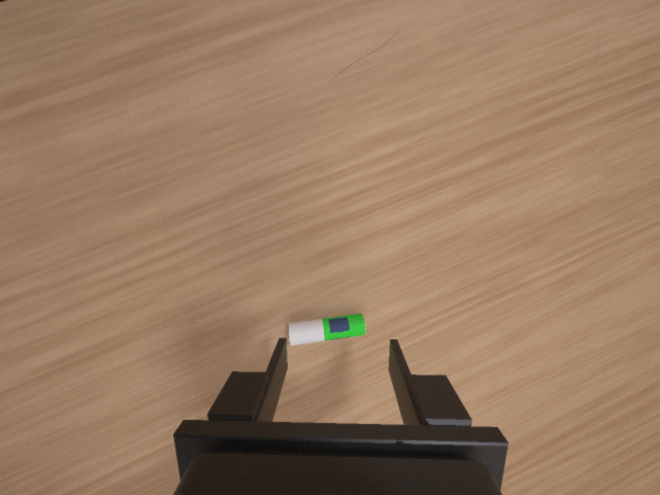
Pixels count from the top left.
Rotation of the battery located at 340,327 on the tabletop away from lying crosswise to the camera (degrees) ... 3
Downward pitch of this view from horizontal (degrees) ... 76
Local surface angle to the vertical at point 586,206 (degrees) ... 90
